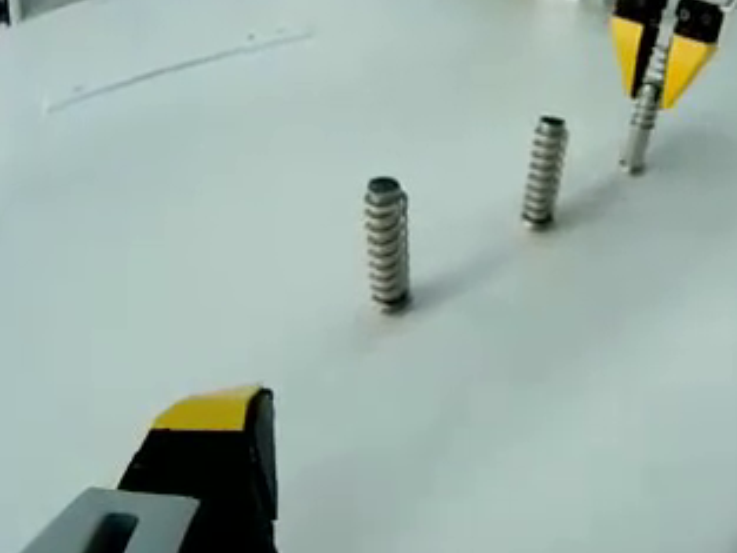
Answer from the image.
Operator: How much distance lies between the surface at x=443, y=511 and the surface at x=580, y=50, point to point (centimeters)?
Robot: Around 45.2 cm.
Operator: distance from the surface at x=311, y=180 to the surface at x=182, y=231 (centimeters)?
Robot: Around 8.0 cm.
Operator: If I drew a straight line from the surface at x=375, y=370 to the surface at x=415, y=532, how long would it be (centimeters)?
Robot: Around 6.4 cm.
Operator: Need to know the nearer one: the surface at x=443, y=511 or the surface at x=375, y=370.
Robot: The surface at x=443, y=511.
